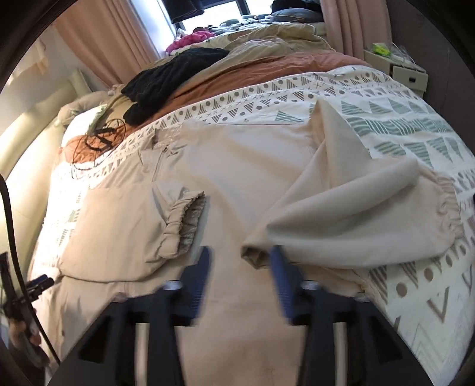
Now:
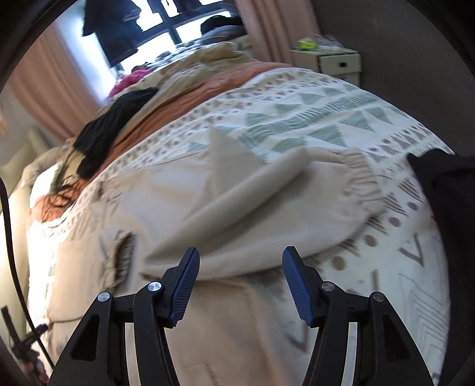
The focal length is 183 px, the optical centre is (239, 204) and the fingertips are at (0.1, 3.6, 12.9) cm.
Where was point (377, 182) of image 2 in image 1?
[459, 211]
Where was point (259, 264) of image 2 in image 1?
[377, 260]
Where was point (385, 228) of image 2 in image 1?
[457, 253]
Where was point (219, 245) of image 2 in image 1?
[341, 230]
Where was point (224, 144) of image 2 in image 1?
[339, 123]
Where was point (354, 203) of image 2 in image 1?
[447, 223]
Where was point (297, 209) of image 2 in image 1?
[406, 215]
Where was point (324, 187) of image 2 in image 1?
[424, 202]
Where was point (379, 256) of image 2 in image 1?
[451, 276]
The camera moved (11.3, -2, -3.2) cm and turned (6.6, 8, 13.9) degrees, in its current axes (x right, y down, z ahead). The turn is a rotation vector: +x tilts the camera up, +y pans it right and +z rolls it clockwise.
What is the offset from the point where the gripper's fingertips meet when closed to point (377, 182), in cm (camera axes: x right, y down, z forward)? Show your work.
Match in image 1: (459, 211)
Lens distortion: too large to triangulate
Depth by eye ≈ 19.2 cm
Right of the camera ≈ 18.3 cm
Down from the camera ≈ -2.9 cm
From the fingertips = (right, down, depth) − fingertips = (18.3, -2.9, 19.2) − (0.1, 3.6, 12.9) = (18.2, -6.5, 6.3) cm
Is that point where the fingertips would close? no
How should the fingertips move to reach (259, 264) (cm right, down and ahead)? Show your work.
Match in image 1: (377, 260)
Lens distortion: too large to triangulate
Depth by eye ≈ 17.1 cm
Right of the camera ≈ 1.9 cm
Down from the camera ≈ 5.8 cm
From the fingertips = (right, down, depth) − fingertips = (1.9, 5.8, 17.1) − (0.1, 3.6, 12.9) = (1.8, 2.2, 4.2) cm
Is that point where the fingertips would close? no
